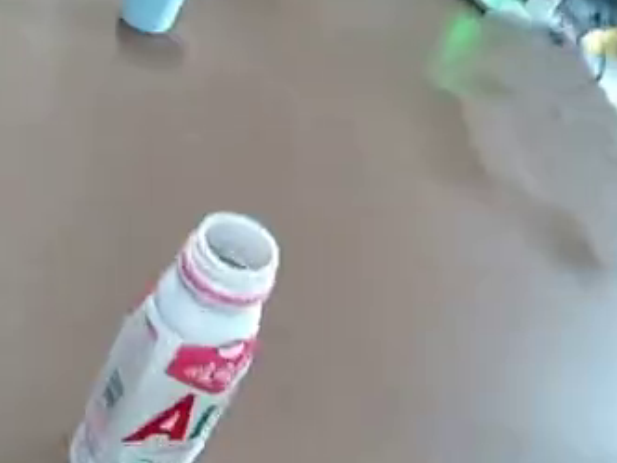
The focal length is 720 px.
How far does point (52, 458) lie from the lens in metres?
0.39

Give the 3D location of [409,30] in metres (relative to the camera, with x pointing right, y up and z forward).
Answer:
(0.142, 0.289, 1.092)

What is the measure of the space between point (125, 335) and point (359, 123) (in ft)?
1.80

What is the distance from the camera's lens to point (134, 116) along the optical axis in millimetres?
665

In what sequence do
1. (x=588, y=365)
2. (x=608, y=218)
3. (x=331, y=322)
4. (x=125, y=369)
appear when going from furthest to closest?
(x=608, y=218) → (x=588, y=365) → (x=331, y=322) → (x=125, y=369)

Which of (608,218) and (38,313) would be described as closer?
(38,313)

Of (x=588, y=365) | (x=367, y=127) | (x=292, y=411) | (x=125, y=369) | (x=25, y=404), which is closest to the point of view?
(x=125, y=369)

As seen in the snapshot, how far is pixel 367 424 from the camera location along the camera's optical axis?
0.52 meters

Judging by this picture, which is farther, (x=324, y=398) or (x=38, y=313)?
(x=324, y=398)

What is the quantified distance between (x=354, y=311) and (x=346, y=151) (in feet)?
0.76

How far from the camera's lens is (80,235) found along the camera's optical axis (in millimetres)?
529

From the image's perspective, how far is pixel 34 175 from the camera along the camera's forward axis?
552 mm

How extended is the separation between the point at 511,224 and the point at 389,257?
19.9 centimetres

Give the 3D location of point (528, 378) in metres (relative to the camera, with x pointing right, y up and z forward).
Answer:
(0.184, -0.125, 0.633)

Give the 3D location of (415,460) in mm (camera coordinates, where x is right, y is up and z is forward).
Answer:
(74, -162, 513)

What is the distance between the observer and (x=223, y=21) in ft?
2.87

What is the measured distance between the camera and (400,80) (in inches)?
37.51

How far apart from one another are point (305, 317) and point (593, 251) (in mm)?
413

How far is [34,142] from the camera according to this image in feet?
1.91

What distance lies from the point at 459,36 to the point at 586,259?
1.562ft

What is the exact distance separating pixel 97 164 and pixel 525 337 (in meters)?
0.41

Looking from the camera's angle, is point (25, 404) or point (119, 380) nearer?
point (119, 380)

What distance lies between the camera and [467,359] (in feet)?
2.02
